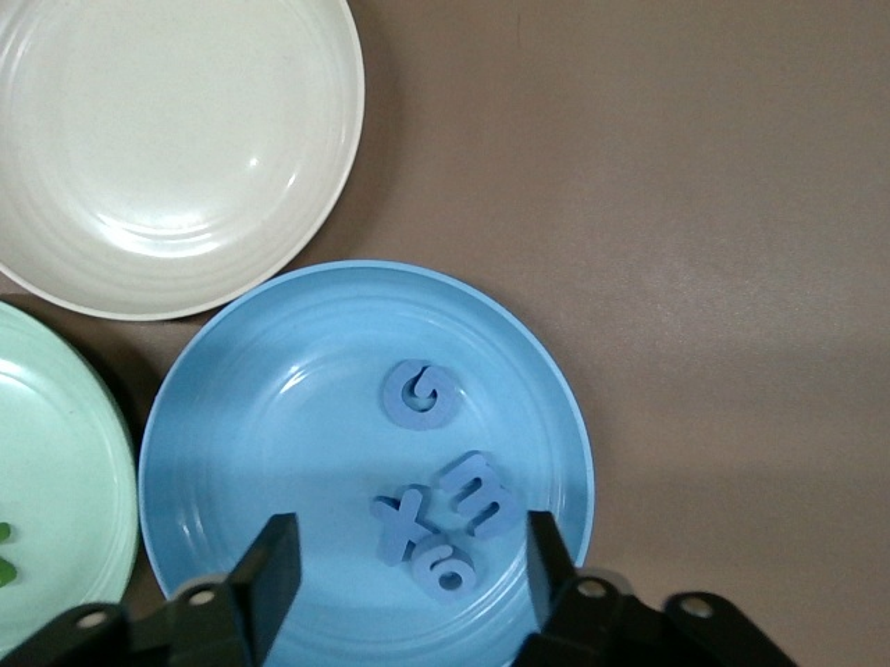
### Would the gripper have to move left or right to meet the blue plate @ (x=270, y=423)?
left

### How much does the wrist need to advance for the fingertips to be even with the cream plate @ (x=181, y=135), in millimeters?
113

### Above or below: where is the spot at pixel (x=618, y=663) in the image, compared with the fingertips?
below

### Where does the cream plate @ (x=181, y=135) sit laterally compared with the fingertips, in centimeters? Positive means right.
-11.7

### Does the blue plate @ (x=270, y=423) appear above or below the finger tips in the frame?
above

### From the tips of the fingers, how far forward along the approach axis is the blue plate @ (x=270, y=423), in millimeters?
94

